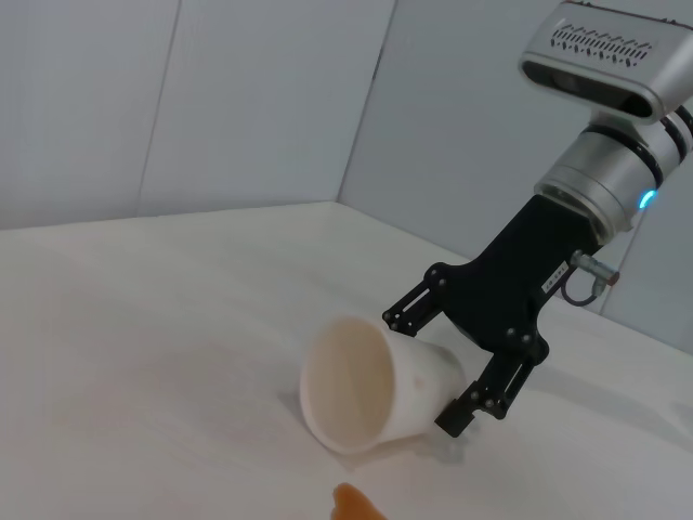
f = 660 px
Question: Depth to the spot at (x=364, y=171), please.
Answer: 94.9cm

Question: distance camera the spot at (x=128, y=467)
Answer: 29.7cm

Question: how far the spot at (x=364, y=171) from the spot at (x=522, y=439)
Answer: 56.4cm

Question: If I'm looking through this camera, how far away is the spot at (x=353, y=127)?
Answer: 92.8cm

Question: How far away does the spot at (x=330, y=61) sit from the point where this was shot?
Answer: 81.0cm

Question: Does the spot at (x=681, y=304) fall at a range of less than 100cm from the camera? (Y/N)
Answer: Y

